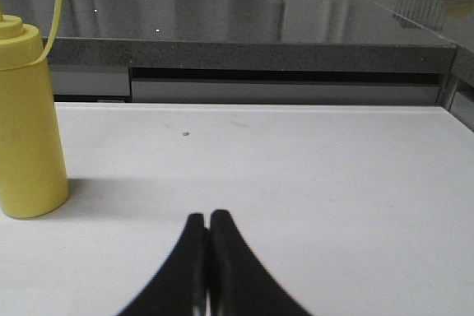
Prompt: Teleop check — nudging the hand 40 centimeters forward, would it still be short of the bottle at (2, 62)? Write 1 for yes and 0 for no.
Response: 0

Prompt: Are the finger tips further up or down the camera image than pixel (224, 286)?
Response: up

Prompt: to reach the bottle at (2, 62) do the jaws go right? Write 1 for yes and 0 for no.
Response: 0

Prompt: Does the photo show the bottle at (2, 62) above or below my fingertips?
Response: above

